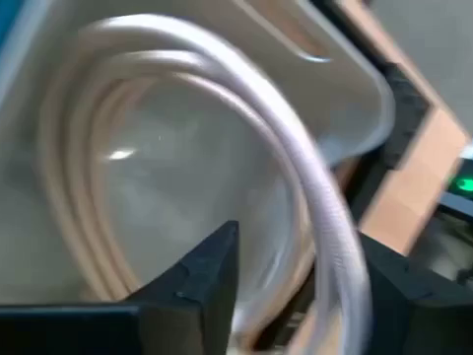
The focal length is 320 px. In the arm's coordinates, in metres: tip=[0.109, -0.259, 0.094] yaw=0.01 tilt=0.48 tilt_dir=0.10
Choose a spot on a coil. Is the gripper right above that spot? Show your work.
Coil: pixel (335, 237)
Where the gripper would land: (197, 161)
Gap right in the picture ~ -0.007 m (measured in the arm's xy plane; from this camera angle, the point appears right of the landing spot)
Gap up in the picture ~ 0.015 m (measured in the arm's xy plane; from this camera angle, the point appears below the landing spot)
Picture right, in the arm's axes = (cos(yaw), sin(yaw)) = (cos(0.01), sin(0.01)) = (1.000, 0.010)
Picture up, in the arm's axes = (-sin(yaw), cos(yaw)) = (-0.010, 1.000)
Move = gap right * picture right + gap up * picture up = -0.007 * (1.000, 0.010) + 0.015 * (-0.010, 1.000) = (-0.007, 0.015) m
New position = tip + move = (0.109, -0.259) + (-0.007, 0.015) = (0.102, -0.244) m
Length of the move = sqrt((-0.007)**2 + 0.015**2) = 0.017 m
Lined up (within 0.02 m)? 0.017 < 0.02, so yes
